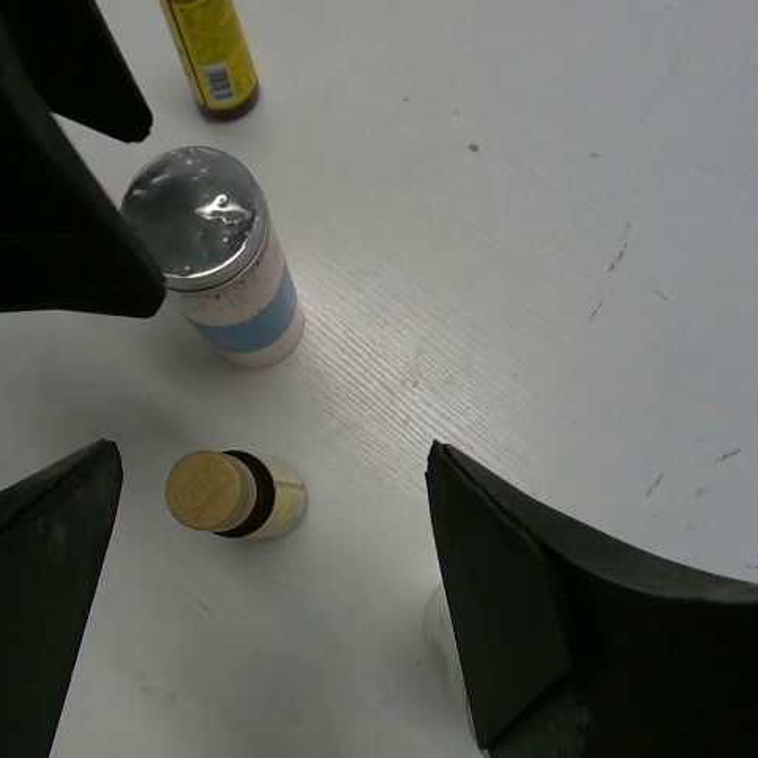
### Does a 0.53 inches opening suffice to grasp the cap @ (209,488) across its width?
(A) No (B) Yes
(A)

### Is it the cap @ (209,488) or the yellow label @ (206,27) that's closer to the camera?
(A) the yellow label (B) the cap
(B)

